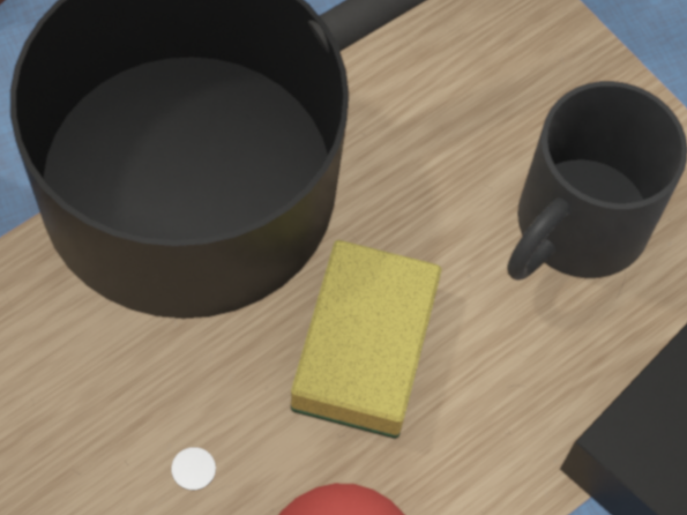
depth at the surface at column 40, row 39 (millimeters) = 808
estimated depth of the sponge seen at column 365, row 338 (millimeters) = 806
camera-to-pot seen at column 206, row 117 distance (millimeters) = 888
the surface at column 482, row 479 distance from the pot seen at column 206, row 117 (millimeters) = 256
